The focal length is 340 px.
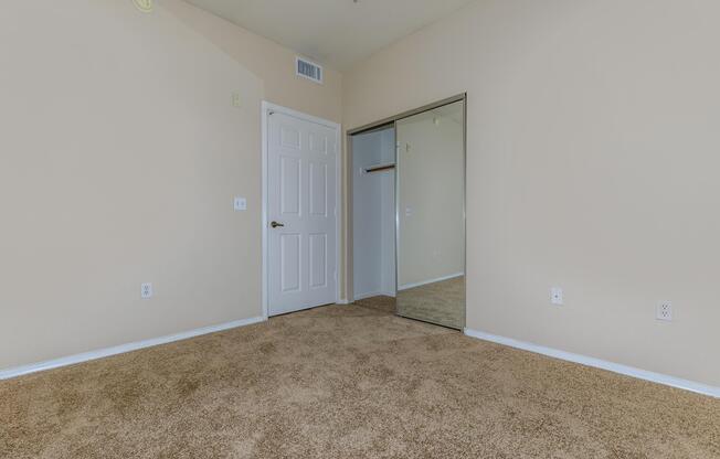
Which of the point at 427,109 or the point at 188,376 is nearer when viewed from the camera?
the point at 188,376

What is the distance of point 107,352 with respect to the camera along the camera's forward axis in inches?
94.6

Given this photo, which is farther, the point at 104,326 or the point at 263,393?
the point at 104,326

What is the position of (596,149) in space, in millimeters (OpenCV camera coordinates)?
(1527, -516, 2160)

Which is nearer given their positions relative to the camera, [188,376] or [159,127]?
[188,376]

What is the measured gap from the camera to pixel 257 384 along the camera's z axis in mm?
1936

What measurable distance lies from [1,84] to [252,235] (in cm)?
190

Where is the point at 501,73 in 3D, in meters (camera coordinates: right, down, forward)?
(1.11, -1.22, 2.61)

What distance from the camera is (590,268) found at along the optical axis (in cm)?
219

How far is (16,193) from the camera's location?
208 cm

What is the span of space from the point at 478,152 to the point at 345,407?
215 centimetres

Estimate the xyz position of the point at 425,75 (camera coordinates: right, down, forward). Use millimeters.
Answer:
(618, -1448, 3150)

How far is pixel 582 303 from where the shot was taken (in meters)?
2.23

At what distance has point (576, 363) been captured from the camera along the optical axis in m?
2.21

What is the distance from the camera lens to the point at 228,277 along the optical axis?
10.1ft

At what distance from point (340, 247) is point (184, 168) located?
1.90 meters

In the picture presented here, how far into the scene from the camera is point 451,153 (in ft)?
9.86

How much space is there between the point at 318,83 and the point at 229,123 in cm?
125

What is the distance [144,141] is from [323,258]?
6.76ft

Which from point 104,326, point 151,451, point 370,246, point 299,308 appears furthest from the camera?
point 370,246

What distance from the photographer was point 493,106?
8.76 ft

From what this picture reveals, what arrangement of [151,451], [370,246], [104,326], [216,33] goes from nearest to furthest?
[151,451]
[104,326]
[216,33]
[370,246]

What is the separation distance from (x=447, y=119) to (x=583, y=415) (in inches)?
92.8
